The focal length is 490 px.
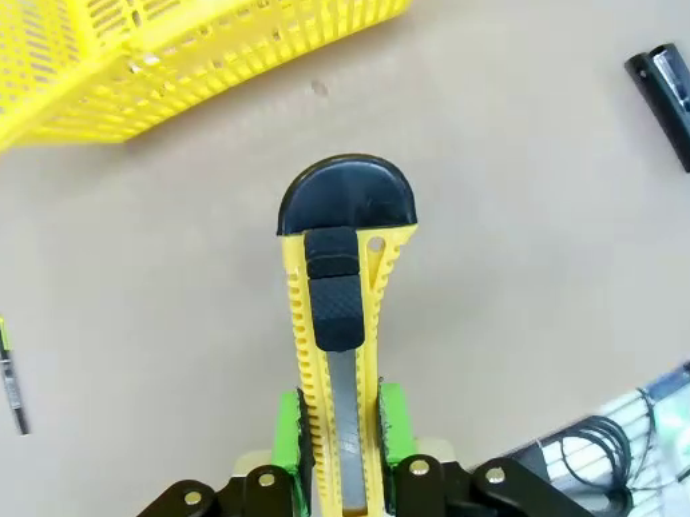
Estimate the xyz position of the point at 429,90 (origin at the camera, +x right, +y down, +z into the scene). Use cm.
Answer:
(7.1, -13.9, 38.1)

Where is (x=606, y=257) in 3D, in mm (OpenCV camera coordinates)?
(232, -2, 386)

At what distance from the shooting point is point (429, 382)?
39.9cm

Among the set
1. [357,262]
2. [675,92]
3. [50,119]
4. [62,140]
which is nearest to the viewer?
[357,262]

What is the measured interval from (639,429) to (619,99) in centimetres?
43.1

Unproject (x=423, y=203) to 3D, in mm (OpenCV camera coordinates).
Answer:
(64, -45, 388)

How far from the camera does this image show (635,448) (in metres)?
0.54

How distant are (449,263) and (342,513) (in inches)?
10.76

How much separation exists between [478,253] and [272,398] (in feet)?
0.70

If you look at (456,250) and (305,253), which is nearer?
(305,253)

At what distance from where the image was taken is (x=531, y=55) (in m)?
0.38

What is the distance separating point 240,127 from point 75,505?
433 mm

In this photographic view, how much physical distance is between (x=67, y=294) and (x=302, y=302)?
37.6cm

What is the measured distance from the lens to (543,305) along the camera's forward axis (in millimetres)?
391

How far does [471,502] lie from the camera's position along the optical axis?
0.300 feet

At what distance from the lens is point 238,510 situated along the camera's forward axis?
9.4 centimetres

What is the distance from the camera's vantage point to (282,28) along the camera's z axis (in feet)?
0.93

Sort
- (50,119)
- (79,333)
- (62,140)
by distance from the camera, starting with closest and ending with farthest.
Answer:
(50,119), (62,140), (79,333)

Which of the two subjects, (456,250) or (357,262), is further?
(456,250)

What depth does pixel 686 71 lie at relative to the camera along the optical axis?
0.34m

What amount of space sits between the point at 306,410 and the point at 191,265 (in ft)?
0.96

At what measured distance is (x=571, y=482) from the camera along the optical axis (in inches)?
21.45

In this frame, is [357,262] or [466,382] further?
[466,382]
